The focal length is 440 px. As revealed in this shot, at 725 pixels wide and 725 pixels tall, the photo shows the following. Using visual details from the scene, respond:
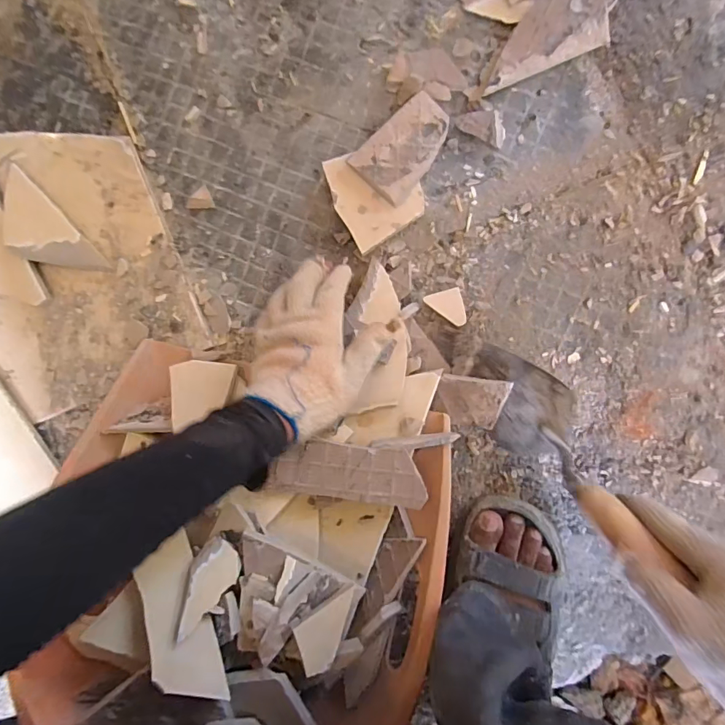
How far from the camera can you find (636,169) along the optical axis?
44.1 centimetres

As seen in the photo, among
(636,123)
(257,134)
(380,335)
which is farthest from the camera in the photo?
(257,134)

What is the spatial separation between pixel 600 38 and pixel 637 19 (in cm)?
4.5

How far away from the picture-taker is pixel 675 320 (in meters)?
0.448

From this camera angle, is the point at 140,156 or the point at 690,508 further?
the point at 140,156

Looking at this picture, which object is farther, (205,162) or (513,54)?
(205,162)

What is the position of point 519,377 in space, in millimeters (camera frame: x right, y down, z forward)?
(156, 15, 435)

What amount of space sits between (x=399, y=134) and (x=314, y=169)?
0.101 metres

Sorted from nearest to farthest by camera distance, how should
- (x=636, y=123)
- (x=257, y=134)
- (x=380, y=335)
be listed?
(x=380, y=335), (x=636, y=123), (x=257, y=134)

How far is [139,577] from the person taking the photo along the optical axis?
365 mm

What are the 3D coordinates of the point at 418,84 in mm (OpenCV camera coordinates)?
(59, -289, 451)

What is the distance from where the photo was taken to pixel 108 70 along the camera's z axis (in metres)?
0.515

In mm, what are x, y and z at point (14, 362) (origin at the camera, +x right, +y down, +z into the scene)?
(-433, 0, 540)

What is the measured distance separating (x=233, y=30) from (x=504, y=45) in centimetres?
30.0

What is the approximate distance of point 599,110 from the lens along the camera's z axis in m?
0.443

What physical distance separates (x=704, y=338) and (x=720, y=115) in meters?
0.218

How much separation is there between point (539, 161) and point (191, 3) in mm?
434

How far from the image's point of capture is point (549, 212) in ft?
1.493

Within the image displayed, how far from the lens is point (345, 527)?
1.486ft

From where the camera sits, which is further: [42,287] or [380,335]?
[42,287]

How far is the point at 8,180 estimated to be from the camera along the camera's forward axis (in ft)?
1.701

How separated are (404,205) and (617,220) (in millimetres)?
218

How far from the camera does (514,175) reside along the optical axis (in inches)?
18.04
